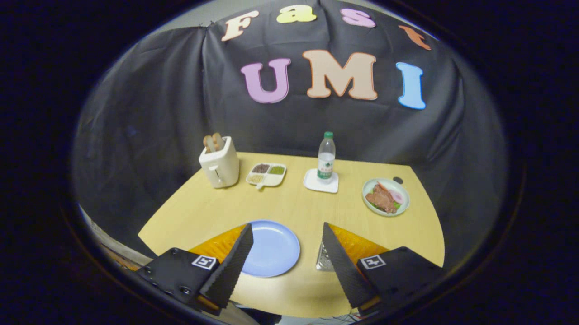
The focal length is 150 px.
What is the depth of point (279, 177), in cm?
61.5
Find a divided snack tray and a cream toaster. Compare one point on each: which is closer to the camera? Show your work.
Divided snack tray: pixel (266, 174), depth ≈ 63.1 cm
Cream toaster: pixel (220, 164), depth ≈ 52.0 cm
Comparison: 52.0 < 63.1
Closer: cream toaster
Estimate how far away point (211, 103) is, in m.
0.756
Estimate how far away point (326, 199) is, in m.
0.515
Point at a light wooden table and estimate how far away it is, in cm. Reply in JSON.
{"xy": [294, 207], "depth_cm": 48.8}
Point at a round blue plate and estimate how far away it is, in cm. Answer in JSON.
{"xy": [273, 248], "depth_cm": 34.8}
